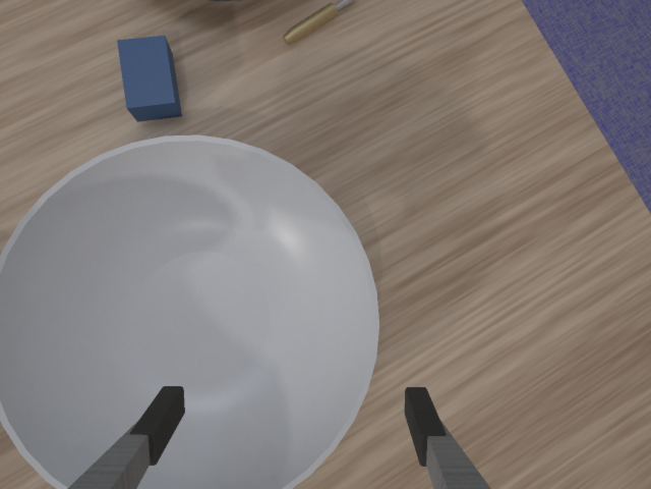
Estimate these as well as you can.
Question: Given the surface at x=605, y=130 and the block @ x=149, y=78, return the one closer to the camera. Tell me briefly.
Answer: The block @ x=149, y=78, it seems.

Question: How far off is the bowl @ x=187, y=309 from whoever took this picture (mm)? Answer in a sentence.
Answer: It's 269mm away.

Question: How much farther from the camera is the plug @ x=313, y=21 than the surface at x=72, y=343 (mm)? Answer in a sentence.
Answer: Depth difference is 41mm.

Question: How far back from the lens is the surface at x=517, y=359 (mm)? Answer in a sentence.
Answer: Its depth is about 292mm.

Question: Is the camera closer to the surface at x=445, y=304 than to the surface at x=650, y=17? (Y/N)
Answer: Y

Question: How far back from the lens is the surface at x=561, y=235 (mm)? Tell me briefly.
Answer: 304mm from the camera.

Question: Depth reading at the surface at x=251, y=212 (mm)? Tell me briefly.
Answer: 269mm from the camera.

